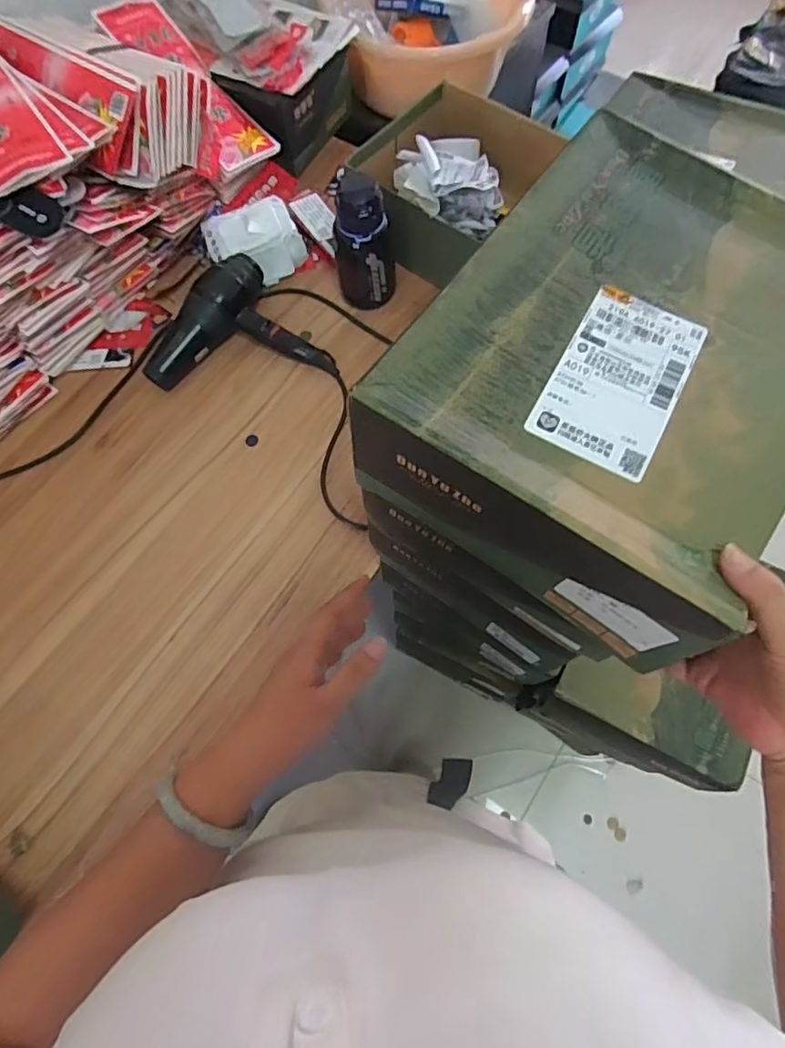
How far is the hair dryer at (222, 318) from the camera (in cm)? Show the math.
Edge pixels: (143, 372), (339, 372)
Physical span ≈ 29.5 cm
Span in pixels = 339 − 143 = 196 px
Focal length ≈ 560 px
Depth = focal length × physical span ÷ span in pixels = 560 × 29.5 ÷ 196 = 84.3 cm
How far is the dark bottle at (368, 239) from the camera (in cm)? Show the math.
Edge pixels: (350, 170), (372, 310)
Physical span ≈ 21.3 cm
Span in pixels = √((372 − 350)² + (310 − 170)²) = 142 px
Depth = focal length × physical span ÷ span in pixels = 560 × 21.3 ÷ 142 = 84.0 cm
